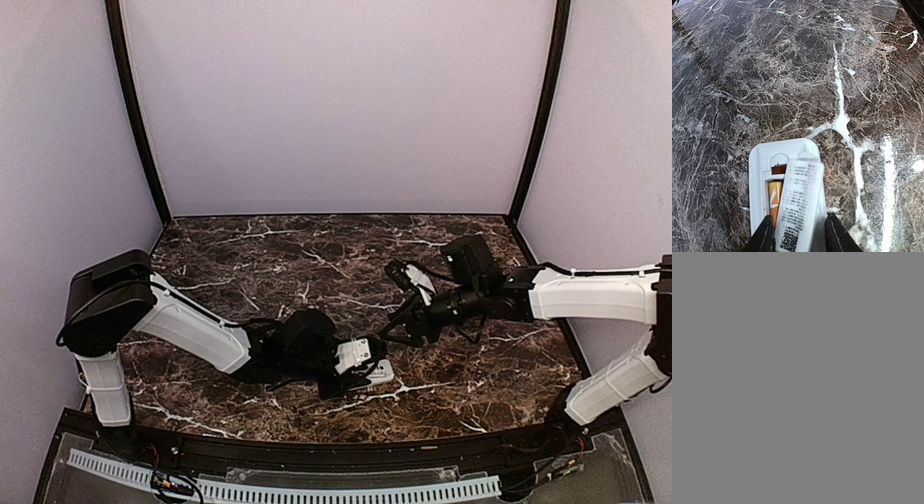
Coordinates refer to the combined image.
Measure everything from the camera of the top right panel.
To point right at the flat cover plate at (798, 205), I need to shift 0cm to the left and 1cm up.
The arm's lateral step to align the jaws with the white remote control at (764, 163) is 2cm to the left.
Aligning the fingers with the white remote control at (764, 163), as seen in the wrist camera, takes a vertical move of 2cm up.
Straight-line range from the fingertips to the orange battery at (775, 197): 2cm.
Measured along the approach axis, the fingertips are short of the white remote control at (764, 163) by 3cm.
